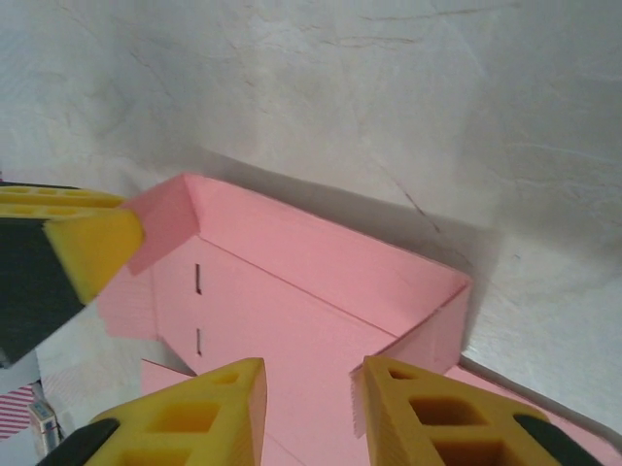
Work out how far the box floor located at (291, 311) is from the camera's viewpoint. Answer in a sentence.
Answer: The camera is 7.0 inches from the box floor located at (291, 311).
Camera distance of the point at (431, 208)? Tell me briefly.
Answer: Roughly 5.0 inches from the viewpoint.
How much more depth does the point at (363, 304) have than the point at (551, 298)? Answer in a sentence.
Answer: The point at (363, 304) is farther by 1.6 inches.
